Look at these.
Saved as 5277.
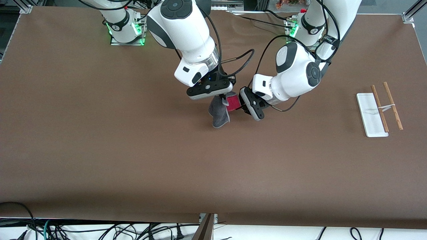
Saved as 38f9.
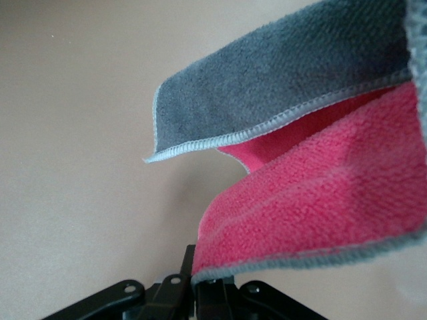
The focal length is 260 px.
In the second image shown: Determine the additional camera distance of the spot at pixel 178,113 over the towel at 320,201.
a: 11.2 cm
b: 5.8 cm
b
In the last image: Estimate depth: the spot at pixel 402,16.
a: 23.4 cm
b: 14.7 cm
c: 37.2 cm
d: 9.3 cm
d
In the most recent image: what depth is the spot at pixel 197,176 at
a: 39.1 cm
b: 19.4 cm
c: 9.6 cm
a
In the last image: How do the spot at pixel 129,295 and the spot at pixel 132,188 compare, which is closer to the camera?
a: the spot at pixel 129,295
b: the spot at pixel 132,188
a
